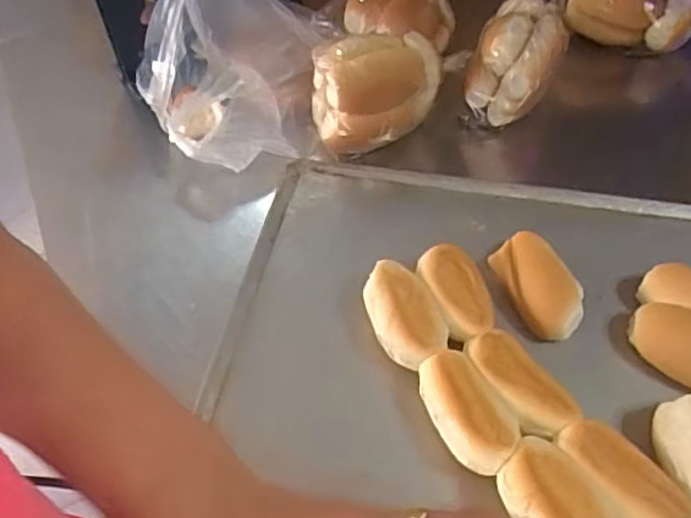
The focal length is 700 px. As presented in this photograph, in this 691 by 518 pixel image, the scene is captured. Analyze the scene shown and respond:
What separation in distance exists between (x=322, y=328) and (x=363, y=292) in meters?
0.045

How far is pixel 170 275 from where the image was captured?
1.849 ft

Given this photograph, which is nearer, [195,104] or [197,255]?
[197,255]

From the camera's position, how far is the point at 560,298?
49.1 centimetres

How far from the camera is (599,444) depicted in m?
0.423

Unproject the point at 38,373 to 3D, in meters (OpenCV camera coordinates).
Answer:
(-0.121, 0.045, 0.274)

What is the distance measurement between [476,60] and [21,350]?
495mm

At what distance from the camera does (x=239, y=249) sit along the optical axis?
570mm

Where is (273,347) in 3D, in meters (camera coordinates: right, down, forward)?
(-0.054, 0.066, 0.517)

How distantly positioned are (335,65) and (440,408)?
0.301 meters

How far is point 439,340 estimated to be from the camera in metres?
0.475

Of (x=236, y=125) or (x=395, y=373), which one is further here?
(x=236, y=125)

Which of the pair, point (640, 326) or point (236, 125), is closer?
point (640, 326)

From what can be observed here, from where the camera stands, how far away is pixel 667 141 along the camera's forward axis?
0.680 meters

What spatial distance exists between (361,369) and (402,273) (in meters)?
0.076

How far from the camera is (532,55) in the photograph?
1.924ft

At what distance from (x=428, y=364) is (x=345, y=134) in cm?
23.8

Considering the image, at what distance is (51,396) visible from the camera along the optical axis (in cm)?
27.2

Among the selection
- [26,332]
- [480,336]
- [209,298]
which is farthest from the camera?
[209,298]

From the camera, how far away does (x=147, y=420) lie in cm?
27.6

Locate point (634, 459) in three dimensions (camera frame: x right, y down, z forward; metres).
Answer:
(0.172, 0.120, 0.415)

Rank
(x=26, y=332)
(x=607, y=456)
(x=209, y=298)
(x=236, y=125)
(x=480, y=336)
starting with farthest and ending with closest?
(x=236, y=125), (x=209, y=298), (x=480, y=336), (x=607, y=456), (x=26, y=332)

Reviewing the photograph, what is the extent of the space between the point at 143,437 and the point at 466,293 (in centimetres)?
28.1
